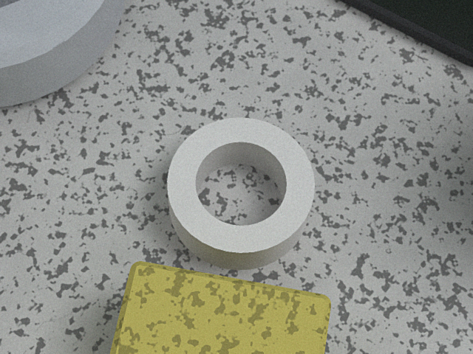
Q: From where this photo was taken, how far away is the point at (395,69) in meters? Round it.
A: 0.36
Q: What's the distance to the point at (162,332) from the camera position in meters? Round it.
A: 0.27
Q: Could you tell me how far apart the point at (414,137) and the point at (216,349) really are in meters? Round it.
A: 0.13
